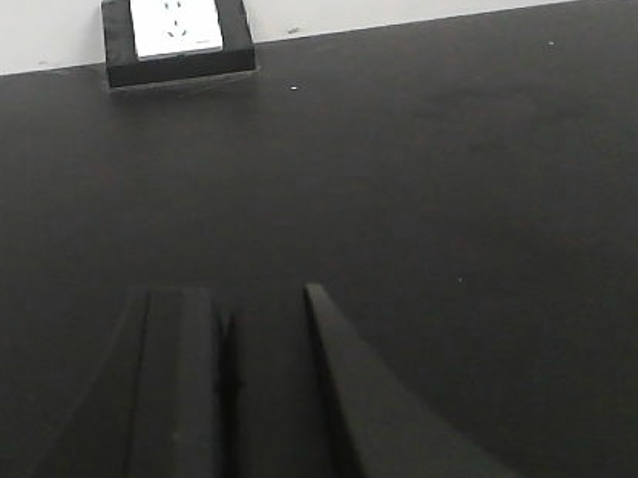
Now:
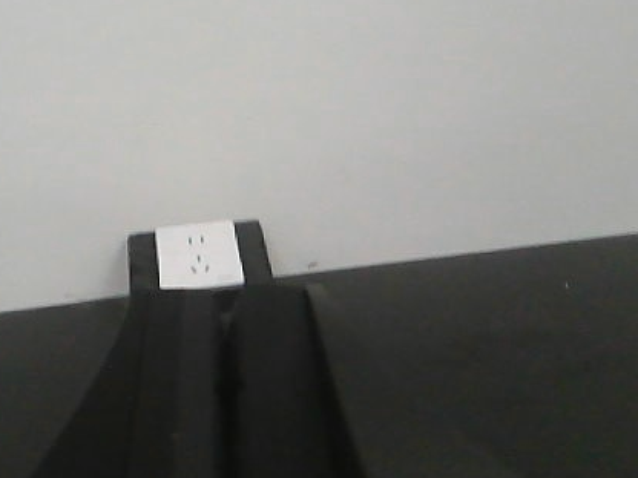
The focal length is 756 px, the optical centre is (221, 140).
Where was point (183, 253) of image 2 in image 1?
[159, 18]
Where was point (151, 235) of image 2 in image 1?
[125, 1]
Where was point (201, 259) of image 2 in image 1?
[178, 24]
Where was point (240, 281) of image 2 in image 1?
[218, 46]
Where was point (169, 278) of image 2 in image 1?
[145, 43]
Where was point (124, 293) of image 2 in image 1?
[100, 60]
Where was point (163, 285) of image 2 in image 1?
[139, 51]
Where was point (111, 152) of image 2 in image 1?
out of view
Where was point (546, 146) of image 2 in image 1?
out of view
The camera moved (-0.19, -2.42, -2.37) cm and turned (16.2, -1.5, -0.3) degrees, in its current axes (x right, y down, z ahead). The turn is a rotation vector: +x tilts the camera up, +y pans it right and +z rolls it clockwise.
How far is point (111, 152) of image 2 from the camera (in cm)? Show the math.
In image 1: out of view, so can't triangulate
Depth by eye ≈ 81.6 cm
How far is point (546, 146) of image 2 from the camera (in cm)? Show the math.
In image 1: out of view, so can't triangulate
Depth by eye ≈ 86.4 cm
